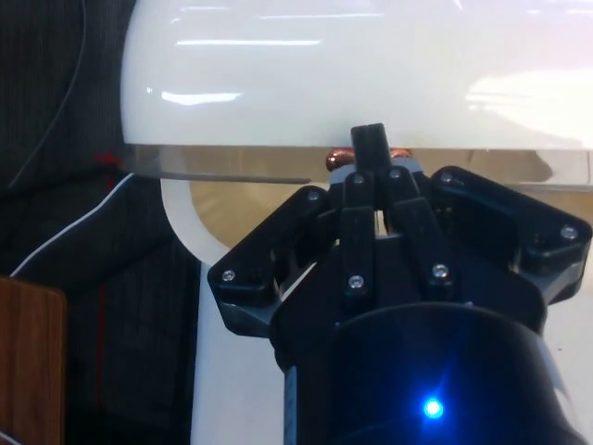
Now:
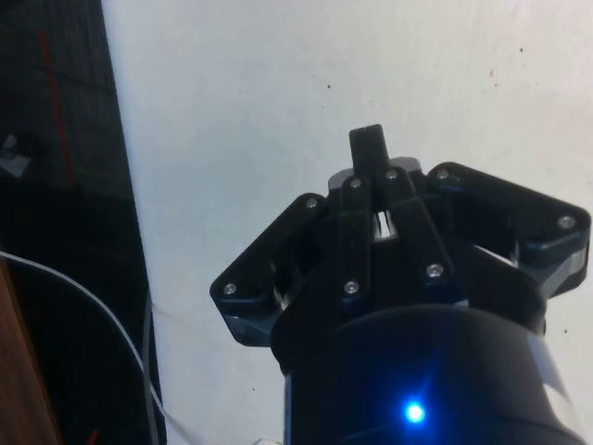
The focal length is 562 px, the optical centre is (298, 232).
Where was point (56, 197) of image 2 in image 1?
[79, 417]
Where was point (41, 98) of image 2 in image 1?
[89, 326]
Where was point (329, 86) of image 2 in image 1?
hidden
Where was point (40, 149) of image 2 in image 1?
[77, 371]
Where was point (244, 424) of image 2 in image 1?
out of view
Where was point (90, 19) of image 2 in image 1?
[147, 266]
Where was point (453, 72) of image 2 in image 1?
hidden
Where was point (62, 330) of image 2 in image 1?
out of view
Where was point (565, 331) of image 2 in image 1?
out of view
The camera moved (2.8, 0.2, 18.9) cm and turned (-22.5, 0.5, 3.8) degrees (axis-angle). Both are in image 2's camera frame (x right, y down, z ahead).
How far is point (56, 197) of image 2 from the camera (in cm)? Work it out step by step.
Match in image 1: (79, 417)
Lens distortion: small
With the camera's turn undone = (79, 417) rotated by (22.5, -0.5, -3.8) degrees = (90, 204)
Parallax in x = 90 - 56 = 34 px
Pixels from centre = 90 - 298 = -208 px
Depth = (focal length * move right - pixels from centre * move ahead) / parallax = (562 * 2.8 - (-208) * 18.9) / 34 = (1573.6 - (-3931.2)) / 34 = 5504.8 / 34 = 161.9 cm
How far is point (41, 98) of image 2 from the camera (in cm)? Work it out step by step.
Match in image 1: (89, 326)
Lens distortion: small
With the camera's turn undone = (89, 326) rotated by (22.5, -0.5, -3.8) degrees = (81, 117)
Parallax in x = 81 - 41 = 40 px
Pixels from centre = 81 - 298 = -217 px
Depth = (focal length * move right - pixels from centre * move ahead) / parallax = (562 * 2.8 - (-217) * 18.9) / 40 = (1573.6 - (-4101.3)) / 40 = 5674.9 / 40 = 141.9 cm
